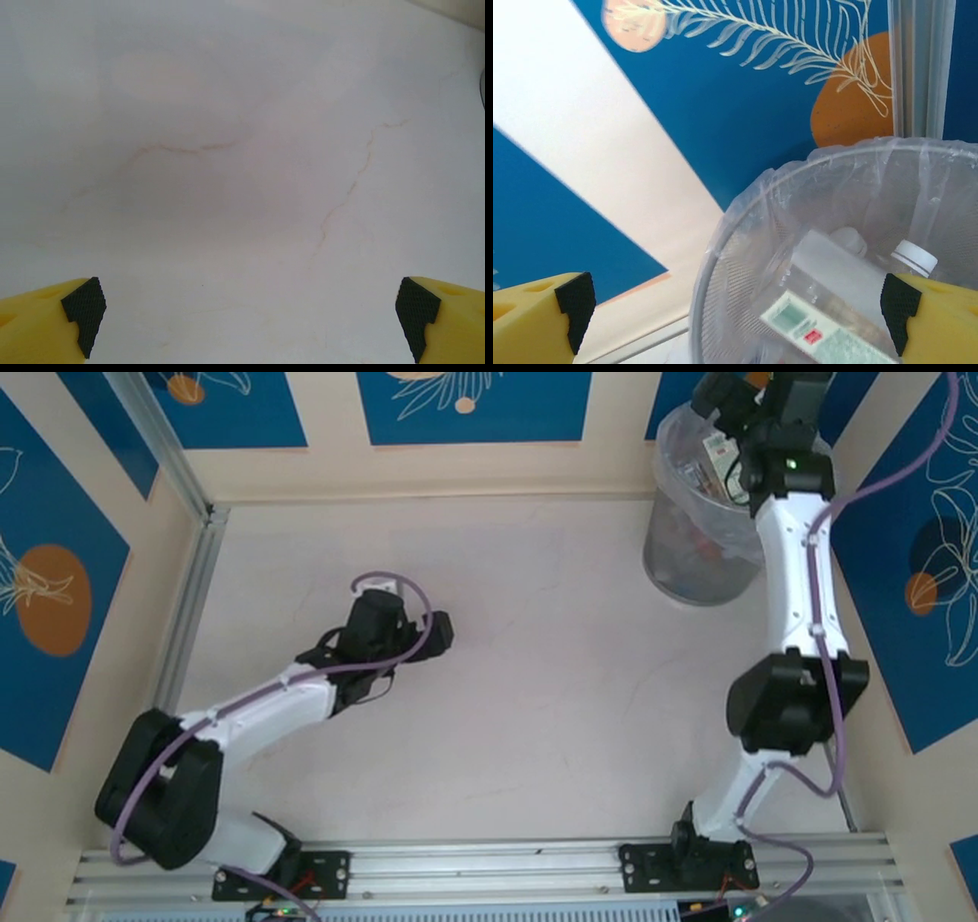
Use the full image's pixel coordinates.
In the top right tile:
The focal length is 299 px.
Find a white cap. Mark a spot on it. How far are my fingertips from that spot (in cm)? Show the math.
Where the fingertips would meet: at (738, 288), depth ~ 9.4 cm
White cap: at (914, 257), depth ~ 25.1 cm
Ahead = object depth - fingertip depth = 25.1 - 9.4 = 15.7 cm
Right of the fingertips ~ 15.2 cm
Down from the fingertips ~ 3.1 cm
Straight-line distance = sqrt(ahead**2 + right**2 + down**2) = sqrt(15.7**2 + 15.2**2 + 3.1**2) = 22.1 cm
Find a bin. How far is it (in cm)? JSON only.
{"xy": [720, 257], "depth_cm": 24.9}
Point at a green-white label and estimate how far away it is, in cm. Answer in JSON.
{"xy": [811, 328], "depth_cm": 16.8}
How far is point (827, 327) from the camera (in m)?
0.164
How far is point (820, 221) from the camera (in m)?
0.305
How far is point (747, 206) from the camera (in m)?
0.270
